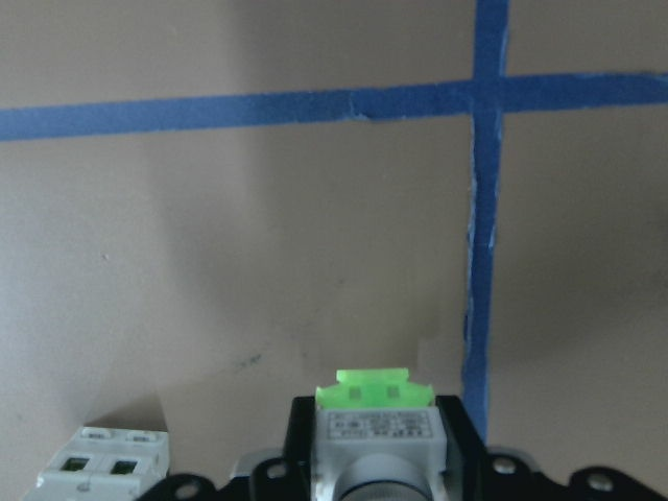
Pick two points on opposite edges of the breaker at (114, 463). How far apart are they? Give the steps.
True span ≈ 4.3 cm
Opposite edges: (48, 463), (169, 463)
Apparent span = 169 - 48 = 121 px
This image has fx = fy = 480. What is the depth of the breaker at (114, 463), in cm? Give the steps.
Depth = focal length · true span / apparent span = 480 · 4.3 / 121 = 17.1 cm
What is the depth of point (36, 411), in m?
0.192
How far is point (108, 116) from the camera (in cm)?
15.4
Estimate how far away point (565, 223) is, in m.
0.165
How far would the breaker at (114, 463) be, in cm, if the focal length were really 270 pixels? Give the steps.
Depth = focal length · true span / apparent span = 270 · 4.3 / 121 = 9.6 cm
